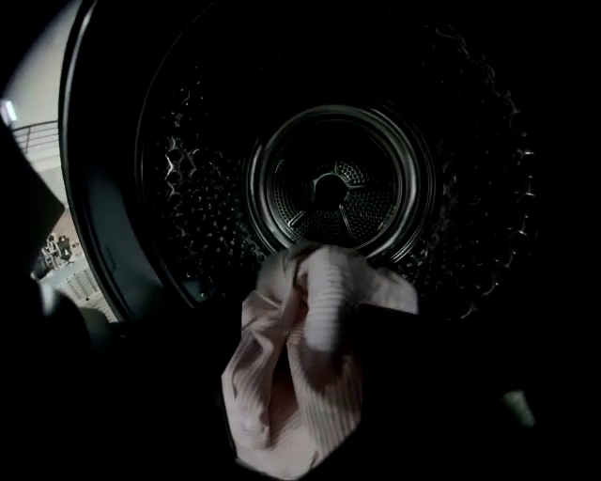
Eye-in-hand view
Question: I need to know: is the spot at (x=286, y=139) over 50 centimeters from the camera?
[A] Yes
[B] No
Answer: B

Question: Depth of the spot at (x=405, y=143) from the viewer?
[A] 62 centimeters
[B] 28 centimeters
Answer: B

Question: What's the additional depth of the spot at (x=265, y=176) compared with the spot at (x=225, y=162)?
[A] 4 centimeters
[B] 9 centimeters
[C] 2 centimeters
Answer: B

Question: What distance is the spot at (x=263, y=153) from the camera at?
[A] 41 centimeters
[B] 69 centimeters
Answer: A

Question: What's the camera's distance to the spot at (x=300, y=187)?
[A] 44 centimeters
[B] 98 centimeters
[C] 66 centimeters
Answer: A

